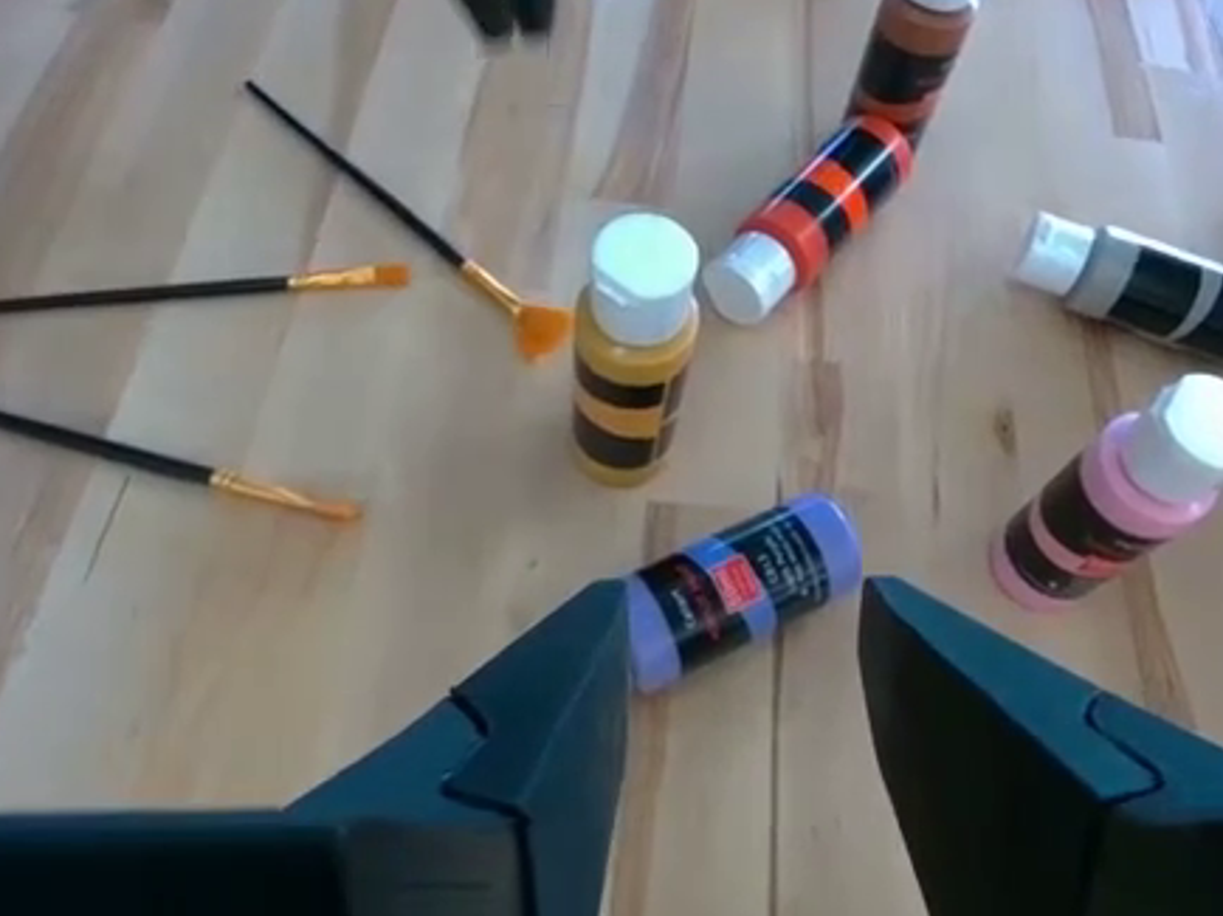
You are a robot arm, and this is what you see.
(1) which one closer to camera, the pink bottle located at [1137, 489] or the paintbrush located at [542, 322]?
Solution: pink bottle
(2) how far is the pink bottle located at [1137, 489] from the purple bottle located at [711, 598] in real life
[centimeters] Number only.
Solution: 11.6
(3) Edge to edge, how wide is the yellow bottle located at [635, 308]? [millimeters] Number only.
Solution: 31
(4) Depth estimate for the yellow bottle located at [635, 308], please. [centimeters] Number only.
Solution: 22.8
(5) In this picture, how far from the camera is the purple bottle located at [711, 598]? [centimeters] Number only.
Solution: 25.8
